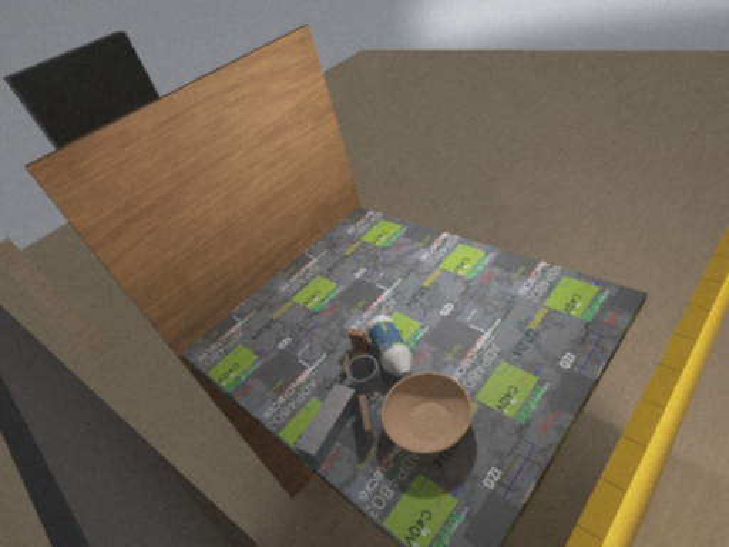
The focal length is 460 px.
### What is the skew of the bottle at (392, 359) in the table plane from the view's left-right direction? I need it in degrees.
71

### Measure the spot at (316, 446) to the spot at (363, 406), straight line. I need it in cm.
12.3

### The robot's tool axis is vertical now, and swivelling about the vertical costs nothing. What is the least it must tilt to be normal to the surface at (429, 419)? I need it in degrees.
0

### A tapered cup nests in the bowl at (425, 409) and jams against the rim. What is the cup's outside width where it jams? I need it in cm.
17.2

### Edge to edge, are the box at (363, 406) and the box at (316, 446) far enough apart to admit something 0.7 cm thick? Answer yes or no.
yes

